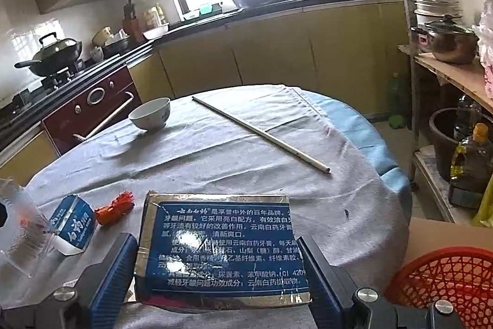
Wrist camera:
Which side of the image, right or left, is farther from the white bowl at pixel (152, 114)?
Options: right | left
right
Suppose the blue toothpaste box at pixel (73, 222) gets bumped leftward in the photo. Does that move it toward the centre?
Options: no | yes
no
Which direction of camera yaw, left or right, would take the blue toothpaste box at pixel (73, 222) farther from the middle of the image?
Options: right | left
right
